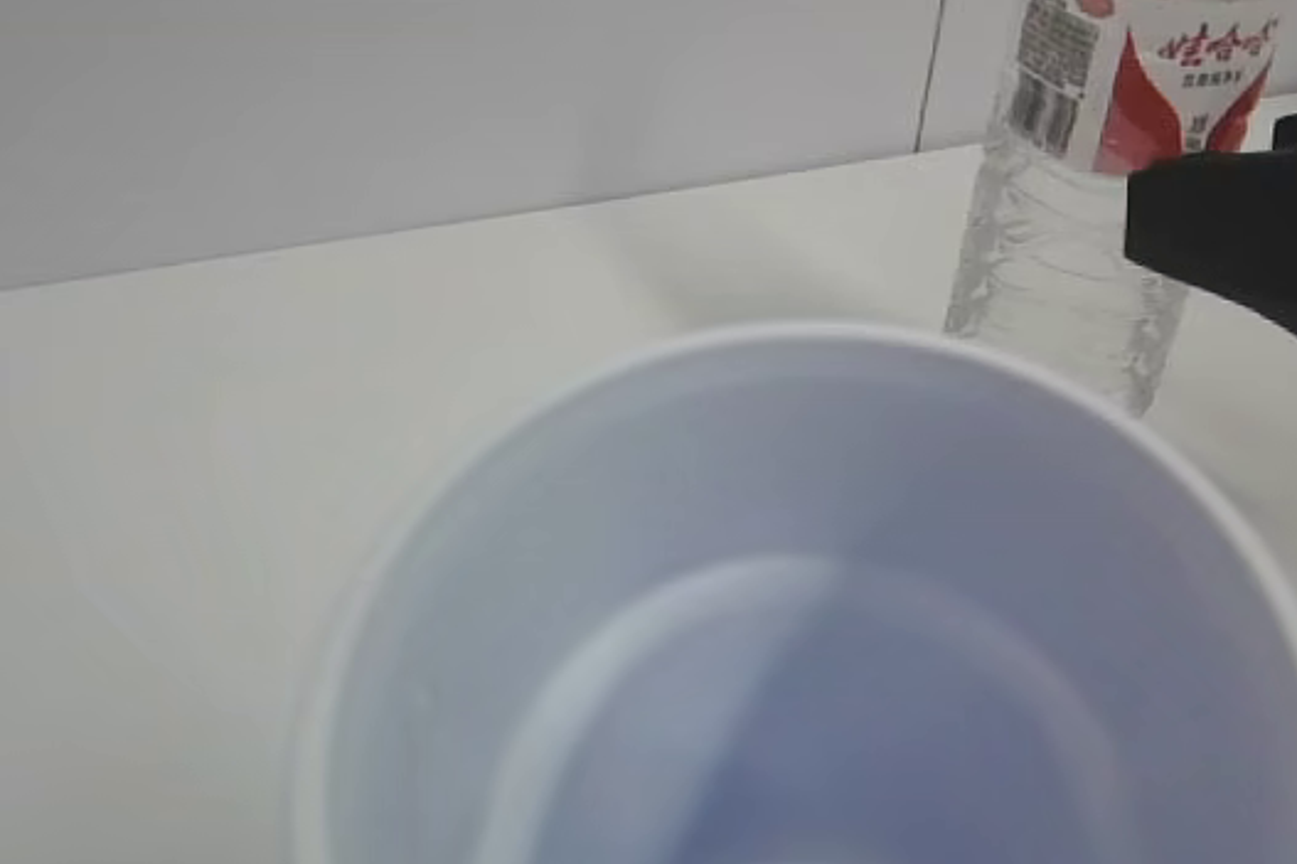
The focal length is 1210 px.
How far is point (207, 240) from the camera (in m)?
0.430
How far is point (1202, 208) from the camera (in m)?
0.285
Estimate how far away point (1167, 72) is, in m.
0.291
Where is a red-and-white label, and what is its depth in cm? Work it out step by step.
Location: (1135, 77)
Opposite edges: (1020, 50), (1259, 98)
Size in the image = √((1259 - 1020)² + (98 - 50)²) = 244 px
Physical size ≈ 6.0 cm
Distance = focal length × physical size / size in the image = 1210 × 6.0 / 244 = 29.8 cm
